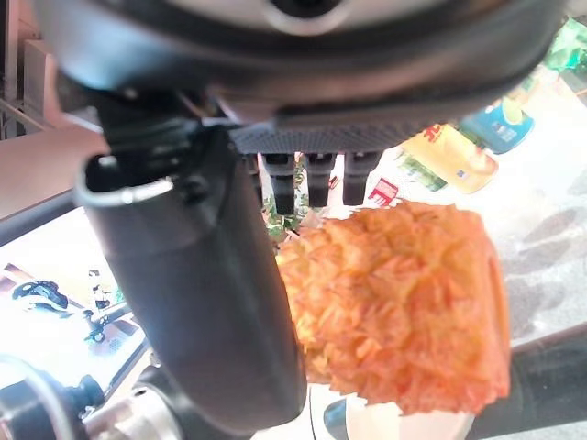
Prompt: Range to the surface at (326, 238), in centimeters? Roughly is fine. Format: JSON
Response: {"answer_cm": 11}

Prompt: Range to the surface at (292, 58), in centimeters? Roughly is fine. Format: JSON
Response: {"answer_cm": 4}

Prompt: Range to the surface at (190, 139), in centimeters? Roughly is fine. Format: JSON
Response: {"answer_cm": 5}

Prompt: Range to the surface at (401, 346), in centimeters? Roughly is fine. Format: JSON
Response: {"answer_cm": 9}

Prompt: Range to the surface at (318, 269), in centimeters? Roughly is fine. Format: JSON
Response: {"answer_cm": 11}

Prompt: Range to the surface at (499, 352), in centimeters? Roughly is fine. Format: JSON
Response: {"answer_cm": 10}

